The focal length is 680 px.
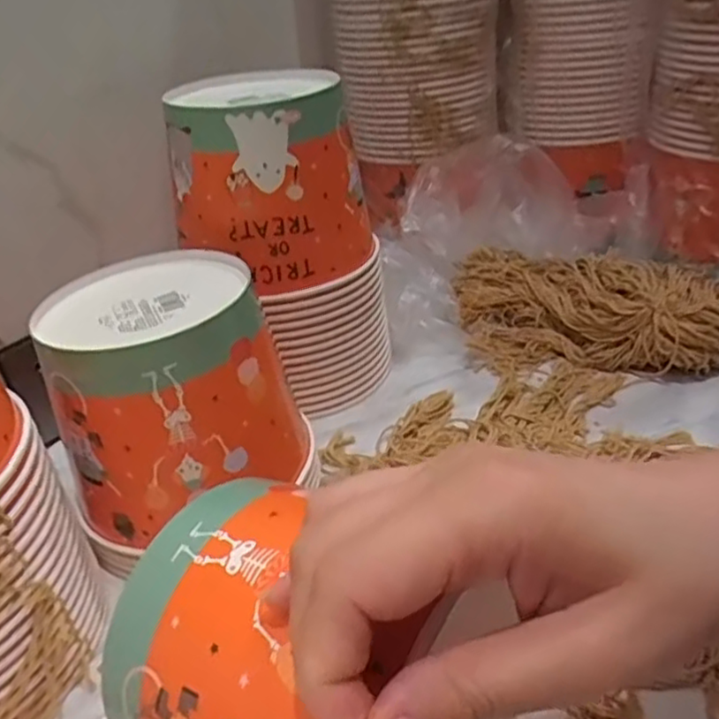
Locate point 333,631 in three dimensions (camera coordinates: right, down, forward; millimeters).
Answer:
(-6, 64, 158)

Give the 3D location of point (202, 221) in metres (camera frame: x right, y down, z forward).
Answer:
(-0.112, -0.099, 0.485)

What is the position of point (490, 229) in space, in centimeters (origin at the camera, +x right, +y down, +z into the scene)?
(13.2, -13.1, 68.1)

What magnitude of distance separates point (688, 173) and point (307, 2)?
0.404 meters

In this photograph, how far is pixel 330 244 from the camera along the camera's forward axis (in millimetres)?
501

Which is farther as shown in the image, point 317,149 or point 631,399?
point 631,399

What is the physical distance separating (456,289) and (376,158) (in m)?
0.166

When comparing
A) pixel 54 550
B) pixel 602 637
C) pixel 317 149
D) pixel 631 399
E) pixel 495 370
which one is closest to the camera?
pixel 602 637

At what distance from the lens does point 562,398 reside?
0.532 m

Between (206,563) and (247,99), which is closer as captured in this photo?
(206,563)

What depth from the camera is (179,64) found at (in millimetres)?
600

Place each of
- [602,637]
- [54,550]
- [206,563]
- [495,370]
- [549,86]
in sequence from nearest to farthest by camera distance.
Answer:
[602,637], [206,563], [54,550], [495,370], [549,86]

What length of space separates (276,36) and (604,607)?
0.655m

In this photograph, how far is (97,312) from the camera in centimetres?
41.3

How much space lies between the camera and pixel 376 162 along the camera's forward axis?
0.696 metres

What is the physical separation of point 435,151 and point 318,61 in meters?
0.152

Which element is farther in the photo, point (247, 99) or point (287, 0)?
point (287, 0)

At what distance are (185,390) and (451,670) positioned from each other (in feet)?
0.804

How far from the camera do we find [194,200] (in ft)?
1.581

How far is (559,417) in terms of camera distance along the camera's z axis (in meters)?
0.512

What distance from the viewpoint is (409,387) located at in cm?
58.3

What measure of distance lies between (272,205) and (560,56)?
14.19 inches

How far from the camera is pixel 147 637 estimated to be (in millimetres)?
252
